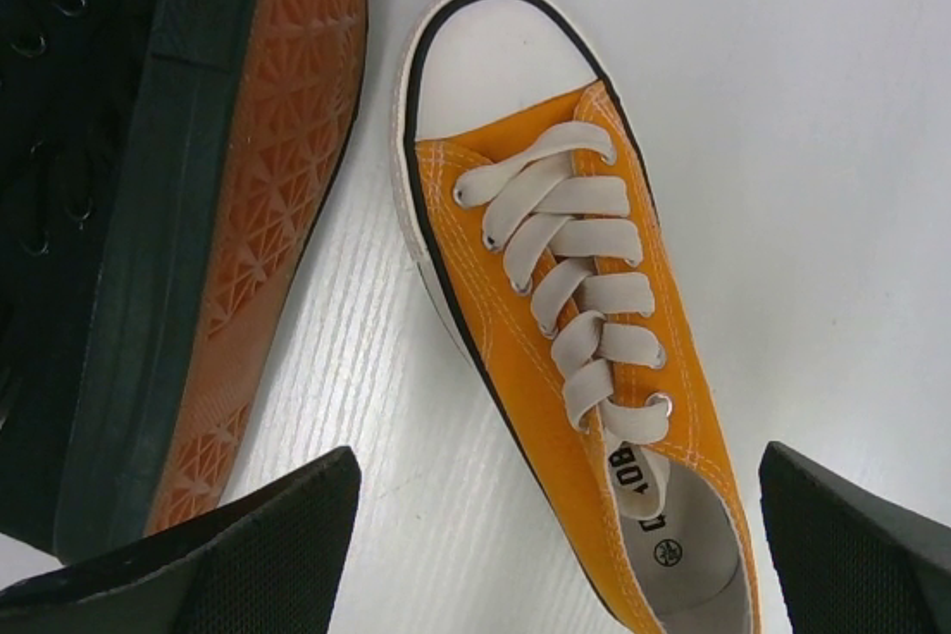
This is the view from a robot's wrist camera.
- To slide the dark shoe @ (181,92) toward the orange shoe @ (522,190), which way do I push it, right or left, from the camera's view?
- right
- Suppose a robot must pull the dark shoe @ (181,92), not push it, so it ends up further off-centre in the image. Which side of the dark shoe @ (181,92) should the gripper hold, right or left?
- left
